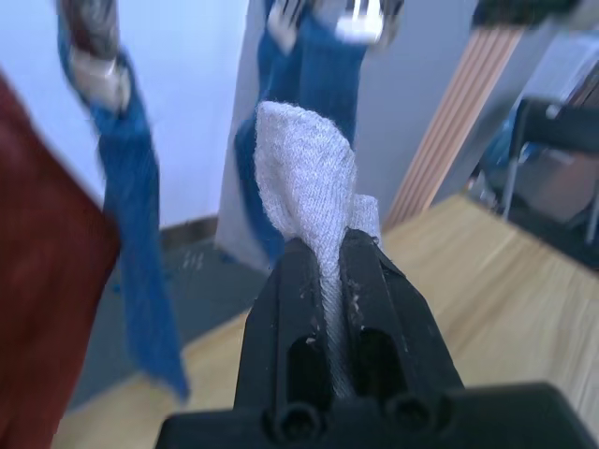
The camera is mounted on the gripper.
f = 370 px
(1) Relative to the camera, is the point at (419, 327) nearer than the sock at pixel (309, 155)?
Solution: Yep
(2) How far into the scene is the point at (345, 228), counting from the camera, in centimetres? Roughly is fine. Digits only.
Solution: 9
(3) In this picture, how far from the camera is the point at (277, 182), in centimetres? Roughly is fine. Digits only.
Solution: 10
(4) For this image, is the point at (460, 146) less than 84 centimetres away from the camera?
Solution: Yep
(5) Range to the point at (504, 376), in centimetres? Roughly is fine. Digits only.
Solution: 31
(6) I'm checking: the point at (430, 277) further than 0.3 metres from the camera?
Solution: Yep
